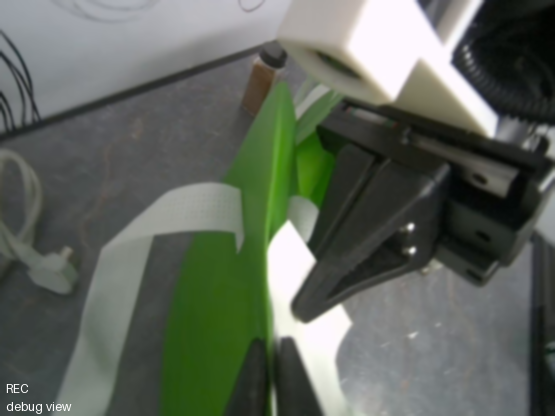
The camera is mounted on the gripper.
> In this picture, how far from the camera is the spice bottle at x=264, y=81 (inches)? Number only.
17.1
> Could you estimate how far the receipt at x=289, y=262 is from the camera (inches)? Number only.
4.7
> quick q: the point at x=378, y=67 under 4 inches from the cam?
Yes
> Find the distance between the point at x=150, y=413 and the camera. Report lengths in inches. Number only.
9.9
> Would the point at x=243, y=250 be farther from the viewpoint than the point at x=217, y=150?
No
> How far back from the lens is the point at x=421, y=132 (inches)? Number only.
4.9
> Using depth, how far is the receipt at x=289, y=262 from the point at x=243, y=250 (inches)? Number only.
1.0
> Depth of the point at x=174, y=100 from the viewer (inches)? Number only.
17.1
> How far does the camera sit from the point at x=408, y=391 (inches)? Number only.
14.0
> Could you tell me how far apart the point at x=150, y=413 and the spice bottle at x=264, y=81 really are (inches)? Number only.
16.3
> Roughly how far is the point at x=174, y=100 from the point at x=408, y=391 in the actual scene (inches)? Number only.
19.7
